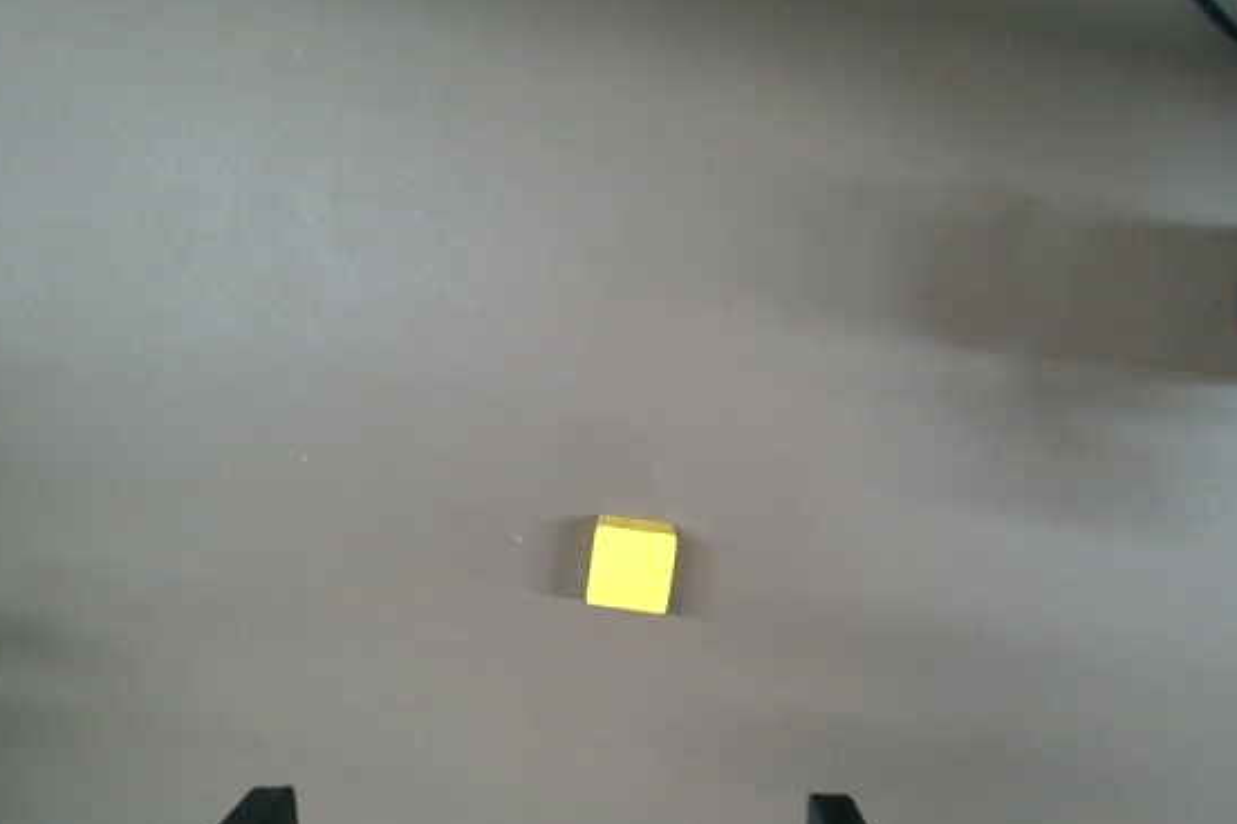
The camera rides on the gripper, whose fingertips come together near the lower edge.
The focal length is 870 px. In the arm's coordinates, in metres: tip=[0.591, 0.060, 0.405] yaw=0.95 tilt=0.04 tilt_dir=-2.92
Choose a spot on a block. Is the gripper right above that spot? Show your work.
Block: pixel (630, 565)
Where the gripper would land: (609, 544)
Gap right in the image: about 0.013 m
Gap up in the image: about -0.013 m
Image right, in the arm's axes = (cos(yaw), sin(yaw)) = (cos(0.95), sin(0.95)) = (0.582, 0.813)
Image up, in the arm's axes = (-sin(yaw), cos(yaw)) = (-0.813, 0.582)
Move = gap right * image right + gap up * image up = 0.013 * (0.582, 0.813) + (-0.013) * (-0.813, 0.582) = (0.018, 0.003) m
New position = tip + move = (0.591, 0.060) + (0.018, 0.003) = (0.609, 0.063) m
Distance to move = sqrt(0.018^2 + 0.003^2) = 0.018 m
Lined up (within 0.02 m)? 0.018 < 0.02, so yes
